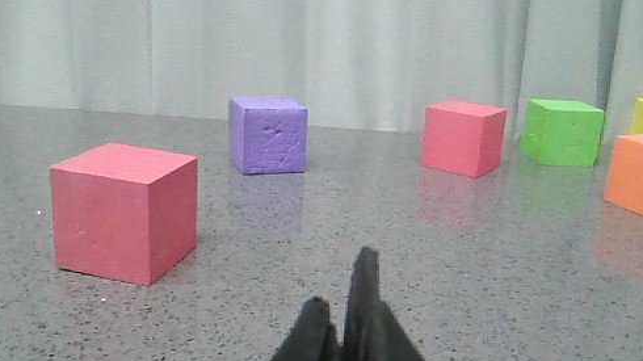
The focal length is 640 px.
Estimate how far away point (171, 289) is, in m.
0.361
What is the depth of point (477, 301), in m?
0.372
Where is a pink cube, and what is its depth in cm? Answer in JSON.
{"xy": [122, 198], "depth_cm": 34.9}
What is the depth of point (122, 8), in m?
0.742
